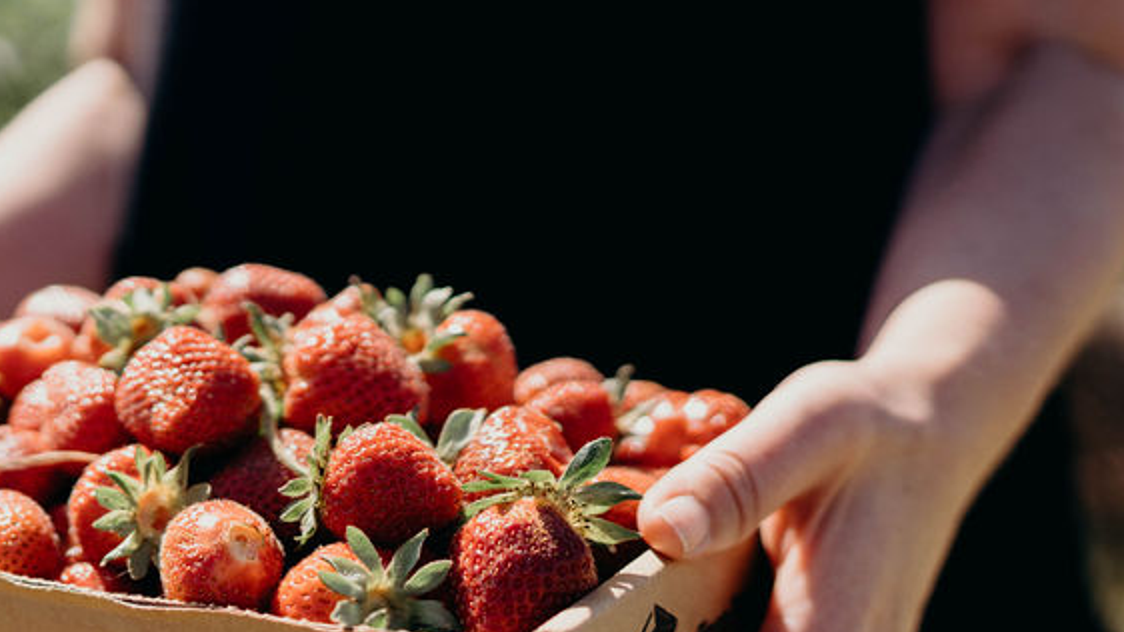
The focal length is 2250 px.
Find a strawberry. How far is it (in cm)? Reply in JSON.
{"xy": [533, 545], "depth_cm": 62.0}
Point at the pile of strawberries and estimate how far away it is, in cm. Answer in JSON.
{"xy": [187, 445], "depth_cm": 71.1}
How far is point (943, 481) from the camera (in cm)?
68.4
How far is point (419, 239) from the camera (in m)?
0.86
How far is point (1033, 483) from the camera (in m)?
0.79
